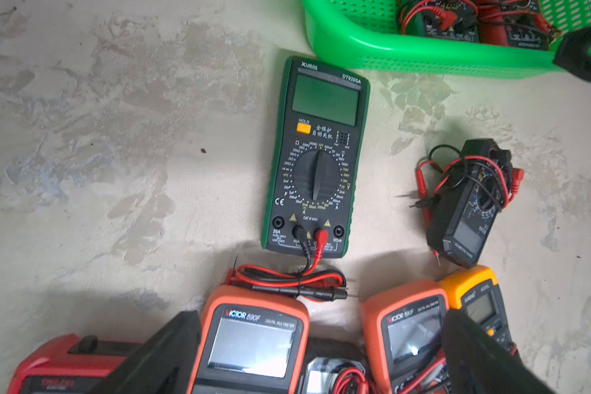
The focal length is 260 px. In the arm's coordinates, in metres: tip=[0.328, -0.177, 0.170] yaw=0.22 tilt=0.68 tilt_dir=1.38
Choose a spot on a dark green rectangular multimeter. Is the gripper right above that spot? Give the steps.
Dark green rectangular multimeter: at (316, 161)
Spot straight below the gripper: (276, 262)
Error right in the picture ≈ 0.030 m
Error up in the picture ≈ 0.083 m
Picture right, in the arm's axes = (cos(yaw), sin(yaw)) = (cos(0.22), sin(0.22)) = (0.976, 0.218)
Picture up, in the arm's axes = (-sin(yaw), cos(yaw)) = (-0.218, 0.976)
Move = error right * picture right + error up * picture up = 0.030 * (0.976, 0.218) + 0.083 * (-0.218, 0.976) = (0.011, 0.088) m
Target = tip + move = (0.328, -0.177) + (0.011, 0.088) = (0.339, -0.089) m
Distance to move = sqrt(0.011^2 + 0.088^2) = 0.089 m
Lined up (within 0.02 m)? 0.089 >= 0.02, so no
